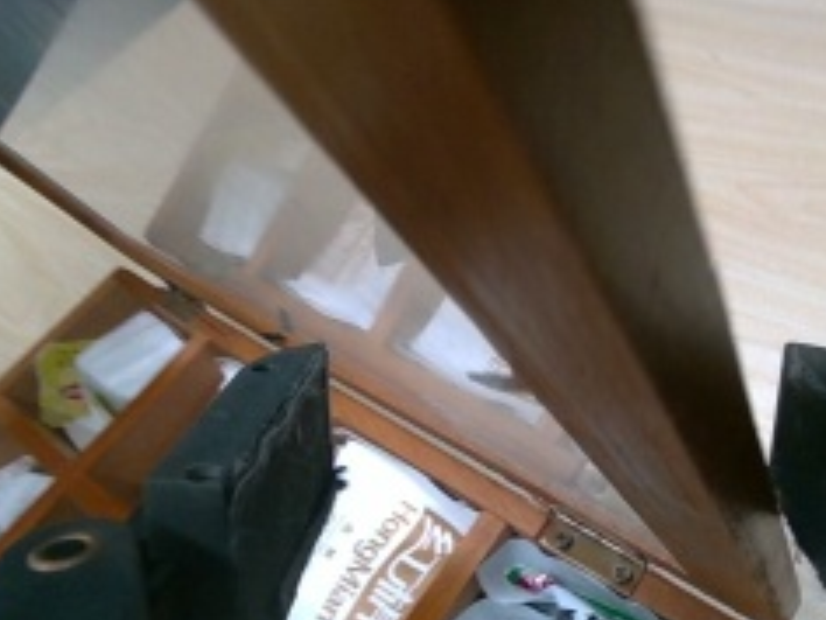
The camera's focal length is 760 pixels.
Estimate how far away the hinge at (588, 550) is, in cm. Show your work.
Actual size ≈ 2.2 cm
Edges: (548, 529), (637, 577)
Size in pixels = √((637 − 548)² + (577 − 529)²) = 101 px
Depth = focal length × actual size / size in pixels = 760 × 2.2 / 101 = 16.6 cm
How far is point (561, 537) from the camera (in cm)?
17.2
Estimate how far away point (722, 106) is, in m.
0.318
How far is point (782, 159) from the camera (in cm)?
29.1
